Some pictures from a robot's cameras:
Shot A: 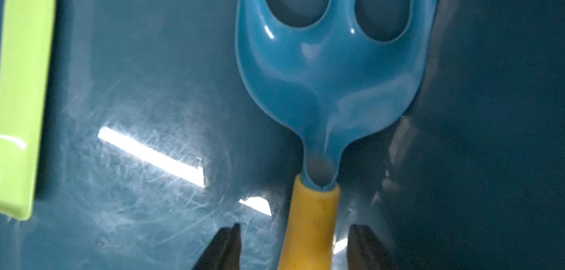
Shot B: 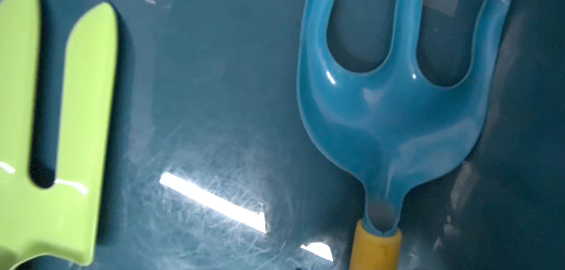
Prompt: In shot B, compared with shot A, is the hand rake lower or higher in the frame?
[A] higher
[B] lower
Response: B

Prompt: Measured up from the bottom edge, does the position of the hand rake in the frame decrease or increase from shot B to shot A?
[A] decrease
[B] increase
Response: B

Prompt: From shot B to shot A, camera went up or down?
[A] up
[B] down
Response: B

